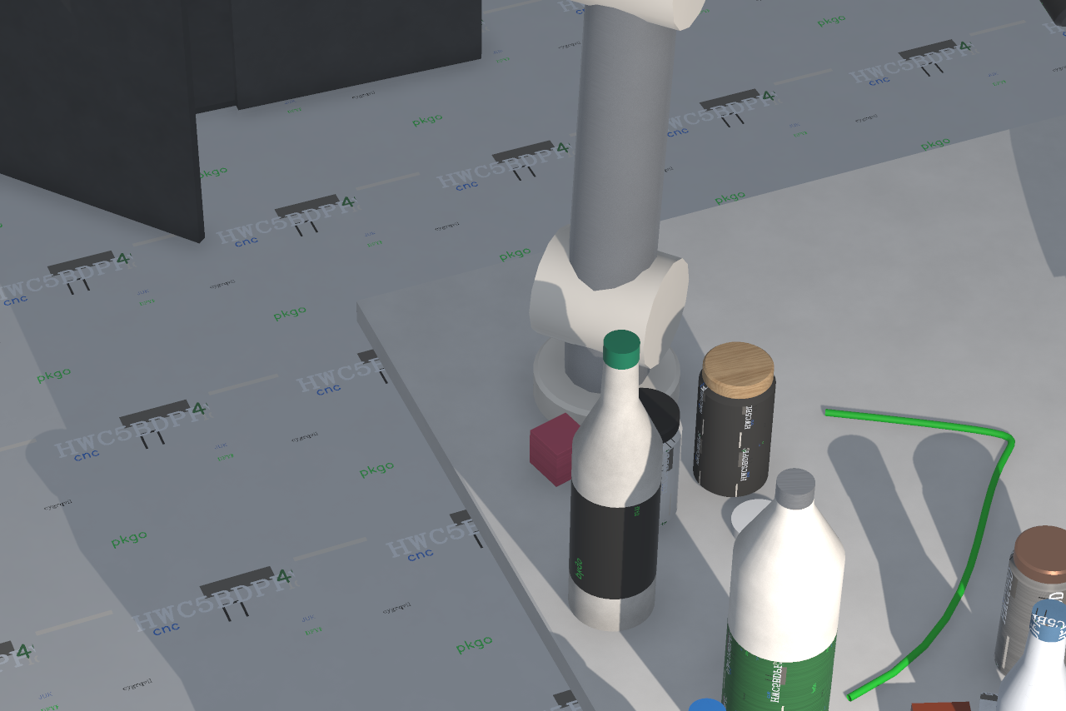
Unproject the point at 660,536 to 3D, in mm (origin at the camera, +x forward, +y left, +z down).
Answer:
(2768, -114, 162)

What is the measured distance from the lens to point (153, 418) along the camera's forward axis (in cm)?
383.6

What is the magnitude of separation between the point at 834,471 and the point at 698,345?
0.210 m

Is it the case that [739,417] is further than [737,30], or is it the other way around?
[737,30]

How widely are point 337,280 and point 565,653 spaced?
4.754ft

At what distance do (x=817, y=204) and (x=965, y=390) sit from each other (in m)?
0.304

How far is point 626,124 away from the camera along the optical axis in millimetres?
2668

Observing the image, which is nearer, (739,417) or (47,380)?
(739,417)

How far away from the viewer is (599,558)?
8.608 feet

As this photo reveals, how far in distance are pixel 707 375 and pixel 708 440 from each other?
6.9 centimetres

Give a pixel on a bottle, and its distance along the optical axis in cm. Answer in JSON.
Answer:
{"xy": [615, 499], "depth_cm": 257.4}

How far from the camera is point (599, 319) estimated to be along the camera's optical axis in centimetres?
278.3

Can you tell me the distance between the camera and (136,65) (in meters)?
3.936

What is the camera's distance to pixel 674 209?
4.156 metres

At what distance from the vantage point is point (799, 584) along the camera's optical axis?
239.2 cm

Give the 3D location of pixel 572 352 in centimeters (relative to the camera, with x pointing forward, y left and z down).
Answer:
(284.6, -3.6, -0.3)

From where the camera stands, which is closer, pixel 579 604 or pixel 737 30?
pixel 579 604

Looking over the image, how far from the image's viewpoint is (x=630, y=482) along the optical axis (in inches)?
100.91
